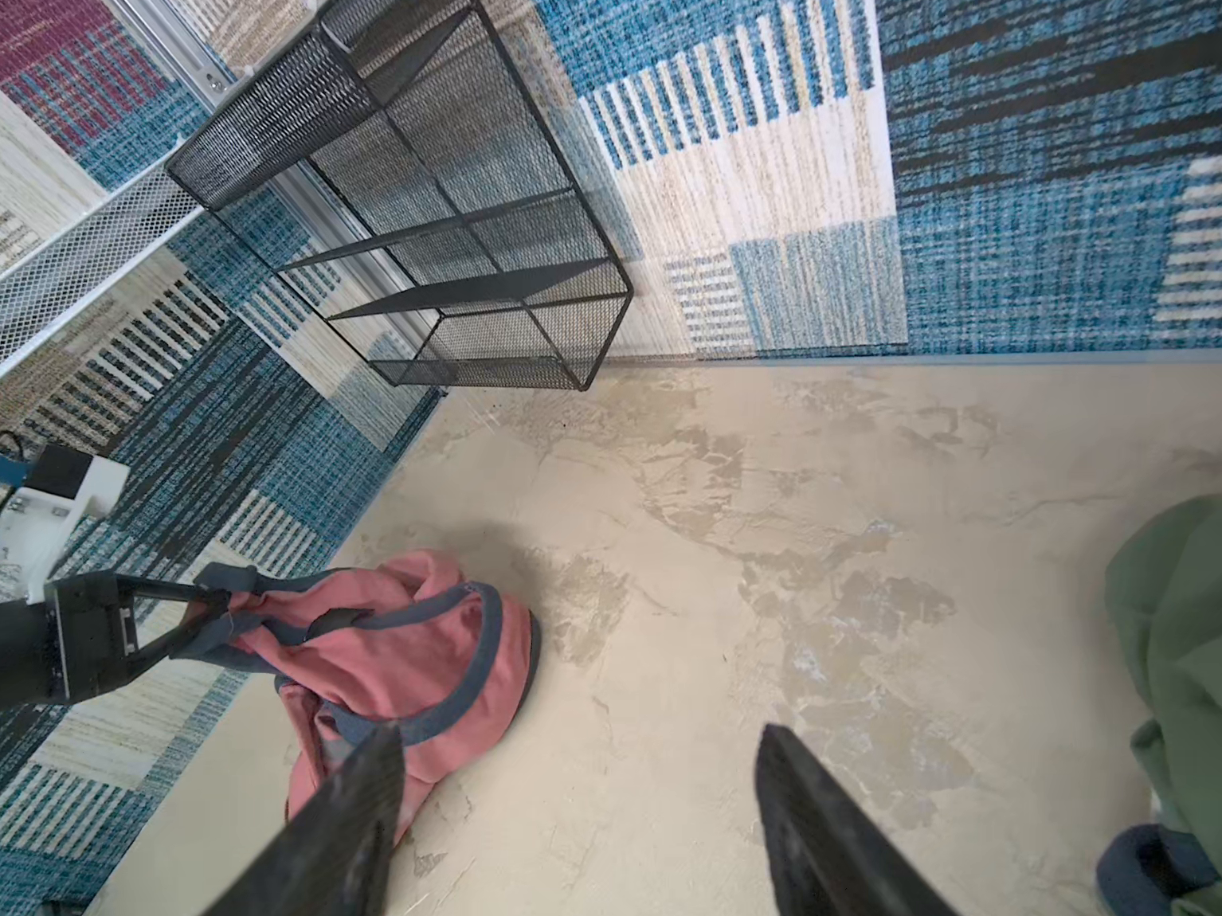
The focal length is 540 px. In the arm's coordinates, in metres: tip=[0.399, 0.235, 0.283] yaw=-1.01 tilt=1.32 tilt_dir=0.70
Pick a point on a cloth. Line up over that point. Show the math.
Cloth: pixel (397, 643)
Spot straight below the gripper: below the image
Error right in the image ~ -0.235 m
Error up in the image ~ 0.165 m
Image right, in the arm's axes = (cos(yaw), sin(yaw)) = (cos(-1.01), sin(-1.01)) = (0.532, -0.847)
Image up, in the arm's axes = (-sin(yaw), cos(yaw)) = (0.847, 0.532)
Move = error right * image right + error up * image up = -0.235 * (0.532, -0.847) + 0.165 * (0.847, 0.532) = (0.015, 0.287) m
Goal = tip + move = (0.399, 0.235) + (0.015, 0.287) = (0.414, 0.522) m
Distance to move = sqrt(0.015**2 + 0.287**2) = 0.287 m
Lined up before moving (within 0.02 m)? 0.287 >= 0.02, so no
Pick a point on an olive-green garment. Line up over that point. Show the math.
Olive-green garment: pixel (1194, 560)
Spot straight below the gripper: below the image
Error right in the image ~ 0.194 m
Error up in the image ~ 0.102 m
Image right, in the arm's axes = (cos(yaw), sin(yaw)) = (cos(-1.01), sin(-1.01)) = (0.532, -0.847)
Image up, in the arm's axes = (-sin(yaw), cos(yaw)) = (0.847, 0.532)
Move = error right * image right + error up * image up = 0.194 * (0.532, -0.847) + 0.102 * (0.847, 0.532) = (0.190, -0.110) m
Goal = tip + move = (0.399, 0.235) + (0.190, -0.110) = (0.589, 0.125) m
Distance to move = sqrt(0.190**2 + (-0.110)**2) = 0.220 m
Lined up before moving (within 0.02 m)? 0.220 >= 0.02, so no
